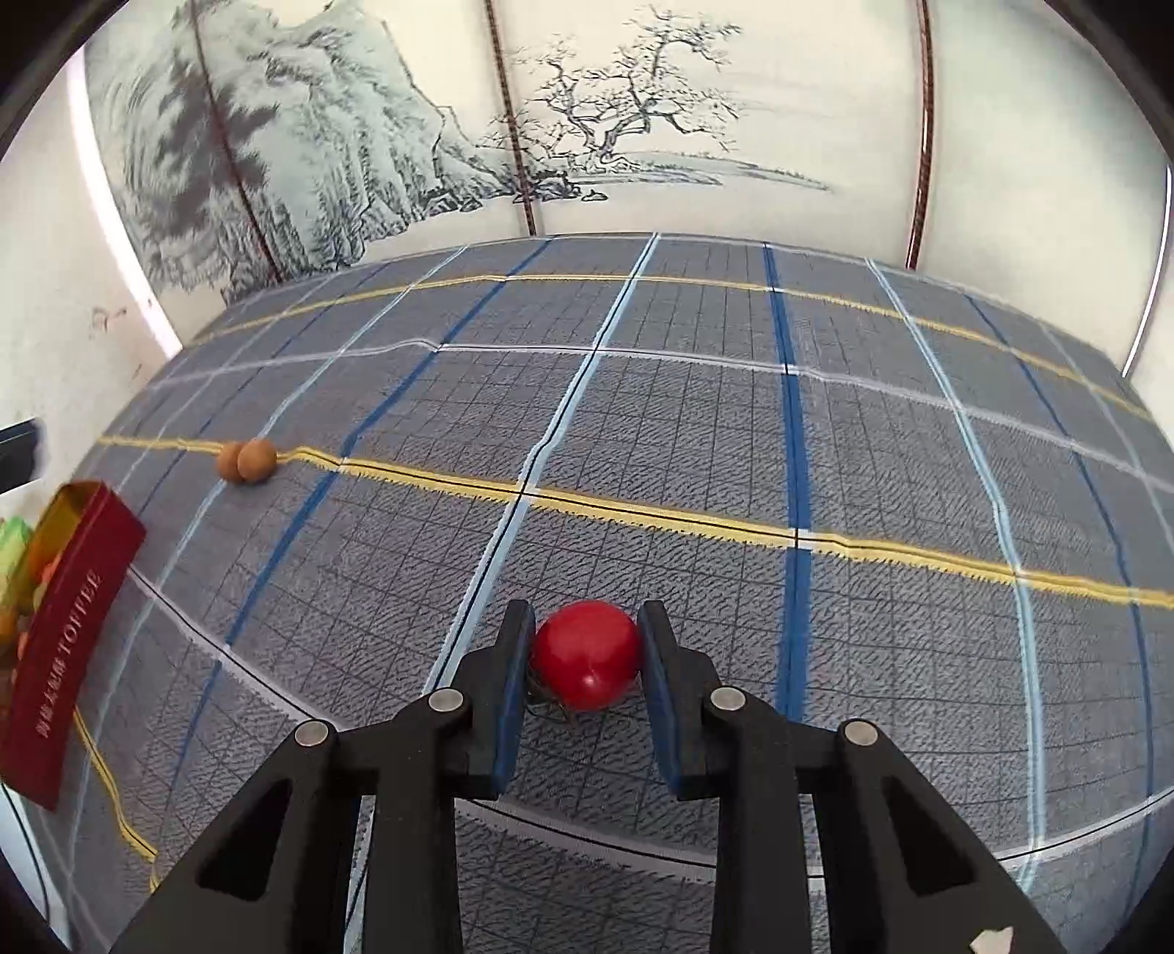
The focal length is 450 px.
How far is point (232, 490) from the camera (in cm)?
20.8
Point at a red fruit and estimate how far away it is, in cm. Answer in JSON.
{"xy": [585, 652], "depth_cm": 10.5}
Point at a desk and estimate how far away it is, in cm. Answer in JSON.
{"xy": [734, 439], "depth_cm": 18.2}
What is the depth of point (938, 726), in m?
0.092
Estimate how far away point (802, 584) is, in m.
0.134
